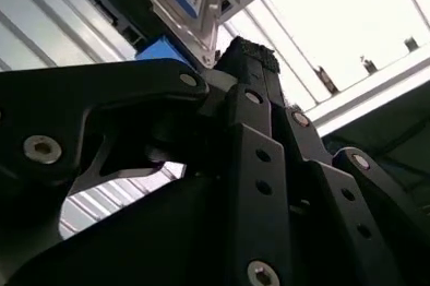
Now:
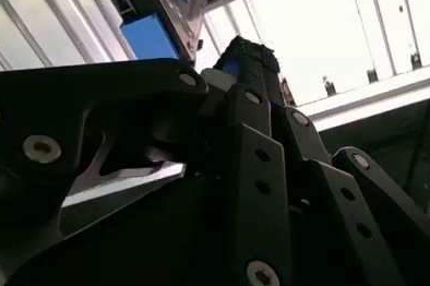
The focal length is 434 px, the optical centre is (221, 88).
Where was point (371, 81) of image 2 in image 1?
[411, 49]
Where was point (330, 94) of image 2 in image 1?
[371, 72]
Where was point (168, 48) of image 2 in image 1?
hidden
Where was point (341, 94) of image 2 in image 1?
[382, 70]
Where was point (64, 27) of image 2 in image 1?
hidden
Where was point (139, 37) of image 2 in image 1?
hidden
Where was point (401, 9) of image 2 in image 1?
out of view
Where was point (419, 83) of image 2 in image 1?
out of view
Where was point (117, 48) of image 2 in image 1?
hidden
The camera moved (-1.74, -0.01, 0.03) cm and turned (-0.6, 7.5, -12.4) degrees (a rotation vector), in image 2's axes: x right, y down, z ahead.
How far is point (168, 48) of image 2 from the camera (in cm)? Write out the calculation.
In image 1: hidden, so can't triangulate
Depth: about 21.5 cm
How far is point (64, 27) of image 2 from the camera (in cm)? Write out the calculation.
In image 1: hidden, so can't triangulate
Depth: about 38.9 cm
